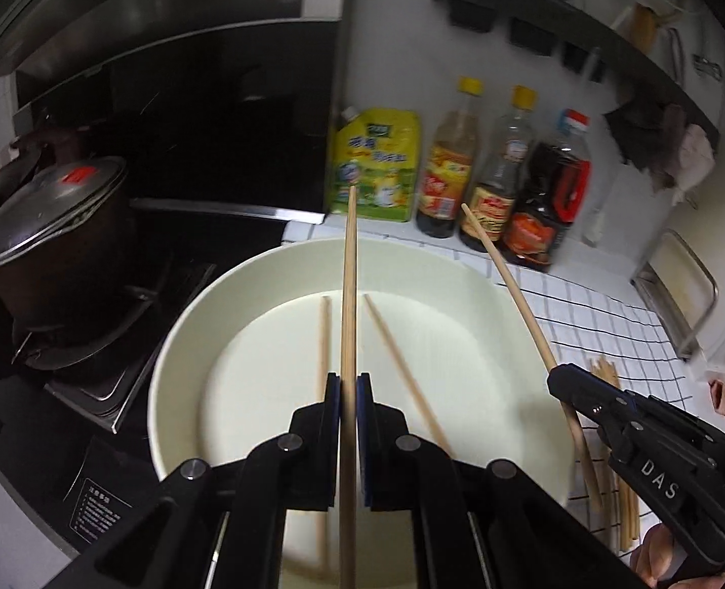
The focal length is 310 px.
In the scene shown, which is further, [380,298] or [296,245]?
[380,298]

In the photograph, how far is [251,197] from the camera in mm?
448

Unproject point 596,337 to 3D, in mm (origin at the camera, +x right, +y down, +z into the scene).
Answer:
(340, 58, 353)

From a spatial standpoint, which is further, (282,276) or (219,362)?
(282,276)

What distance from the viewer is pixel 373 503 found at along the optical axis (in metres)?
0.064

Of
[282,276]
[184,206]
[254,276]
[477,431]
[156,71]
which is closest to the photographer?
[477,431]

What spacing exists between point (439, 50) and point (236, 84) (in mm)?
290

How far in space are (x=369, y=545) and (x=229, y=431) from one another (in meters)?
0.125

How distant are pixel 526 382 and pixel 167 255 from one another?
1.234ft

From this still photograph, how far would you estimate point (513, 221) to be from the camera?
0.421 metres

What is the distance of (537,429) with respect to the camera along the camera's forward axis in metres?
0.205

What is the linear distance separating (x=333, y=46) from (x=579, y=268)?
0.558m

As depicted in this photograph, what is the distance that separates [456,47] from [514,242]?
30.9 cm

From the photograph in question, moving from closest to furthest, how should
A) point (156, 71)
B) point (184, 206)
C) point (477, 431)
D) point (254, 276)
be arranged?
point (477, 431), point (254, 276), point (156, 71), point (184, 206)

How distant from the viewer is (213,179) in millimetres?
430

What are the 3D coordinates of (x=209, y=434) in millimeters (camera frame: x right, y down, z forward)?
(-109, 100, 186)

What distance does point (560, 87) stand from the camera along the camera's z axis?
1.065 ft

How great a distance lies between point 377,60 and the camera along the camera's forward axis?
0.361 meters

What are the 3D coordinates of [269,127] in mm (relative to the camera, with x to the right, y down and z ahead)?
(-125, -232, 371)

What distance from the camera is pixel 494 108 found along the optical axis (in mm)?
377

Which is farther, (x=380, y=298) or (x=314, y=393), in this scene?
(x=380, y=298)

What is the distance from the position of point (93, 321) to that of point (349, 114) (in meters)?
0.427

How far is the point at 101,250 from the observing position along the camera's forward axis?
19.6cm
